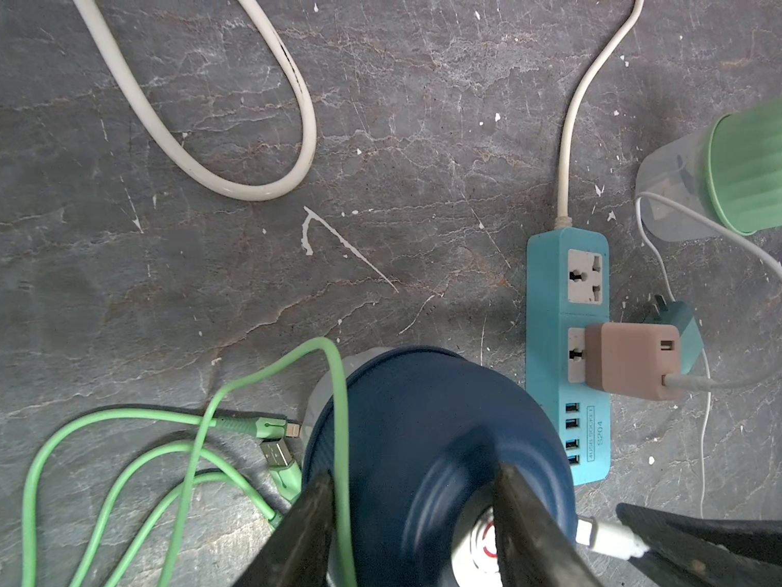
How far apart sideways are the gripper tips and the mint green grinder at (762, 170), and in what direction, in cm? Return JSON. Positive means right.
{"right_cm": 23.4}
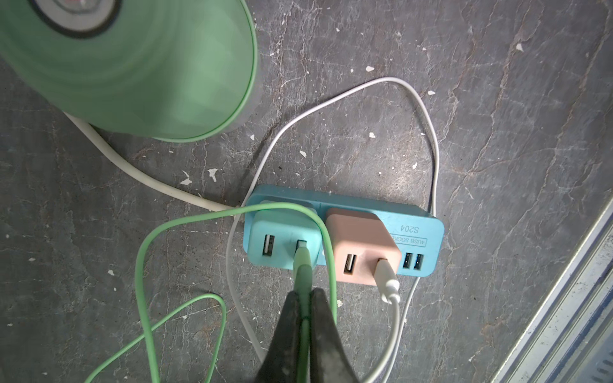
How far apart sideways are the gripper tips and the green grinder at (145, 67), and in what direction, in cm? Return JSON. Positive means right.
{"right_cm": -5.4}
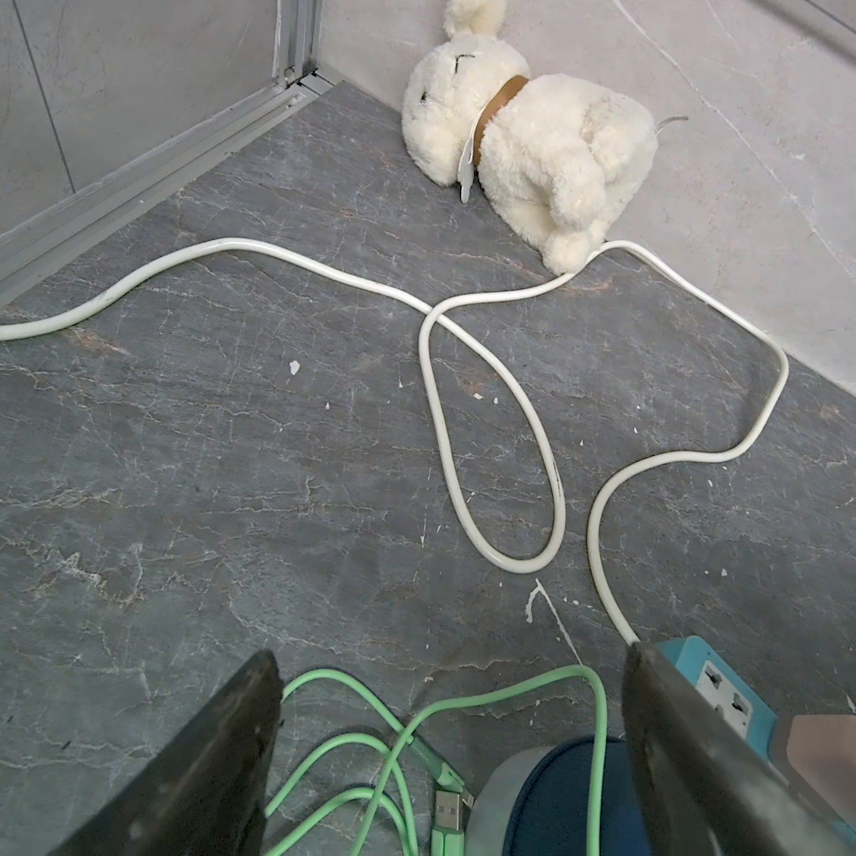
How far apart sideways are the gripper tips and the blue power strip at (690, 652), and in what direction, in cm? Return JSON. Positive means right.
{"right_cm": 13.5}
